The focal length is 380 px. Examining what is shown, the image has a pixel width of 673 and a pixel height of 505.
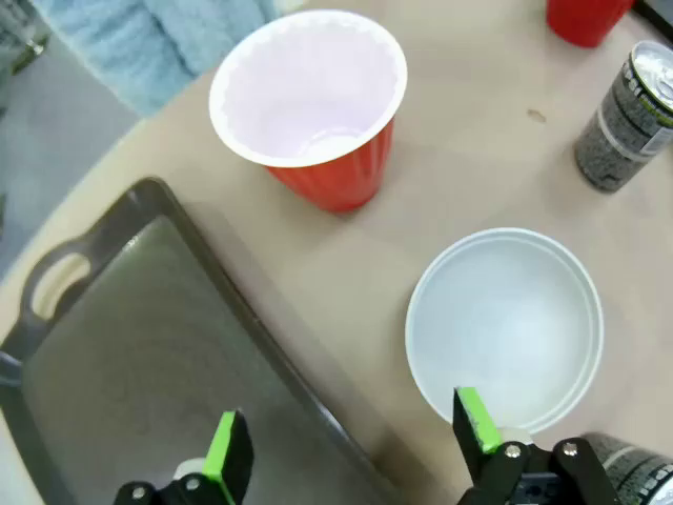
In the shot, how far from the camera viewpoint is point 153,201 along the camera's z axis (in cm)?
26.0

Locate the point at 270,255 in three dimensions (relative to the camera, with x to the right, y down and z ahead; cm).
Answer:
(-3.9, -0.4, 25.4)

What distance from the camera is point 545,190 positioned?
0.837 ft

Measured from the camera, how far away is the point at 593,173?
236 millimetres

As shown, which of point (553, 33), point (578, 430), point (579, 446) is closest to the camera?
point (579, 446)

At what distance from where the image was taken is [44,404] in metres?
0.243

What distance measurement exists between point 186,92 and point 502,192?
0.269 metres

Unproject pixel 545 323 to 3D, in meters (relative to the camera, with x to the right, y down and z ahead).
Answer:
(0.136, 0.039, 0.210)

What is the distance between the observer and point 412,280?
24.6 cm

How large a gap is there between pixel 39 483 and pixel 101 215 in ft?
0.821

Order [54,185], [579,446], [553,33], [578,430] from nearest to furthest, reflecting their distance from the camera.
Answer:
[579,446]
[578,430]
[553,33]
[54,185]

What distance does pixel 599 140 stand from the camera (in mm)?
212

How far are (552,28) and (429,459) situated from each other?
0.407 meters

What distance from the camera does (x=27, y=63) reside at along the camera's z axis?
59.10 inches

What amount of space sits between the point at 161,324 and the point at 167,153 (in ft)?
0.439

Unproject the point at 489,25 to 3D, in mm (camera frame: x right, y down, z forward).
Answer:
(156, -228, 298)

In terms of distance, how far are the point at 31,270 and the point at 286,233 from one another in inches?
9.55

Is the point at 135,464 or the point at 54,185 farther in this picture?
the point at 54,185

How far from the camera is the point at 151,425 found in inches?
8.92

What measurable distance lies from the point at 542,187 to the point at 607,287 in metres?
0.093

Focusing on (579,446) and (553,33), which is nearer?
(579,446)

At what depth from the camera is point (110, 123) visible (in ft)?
4.244
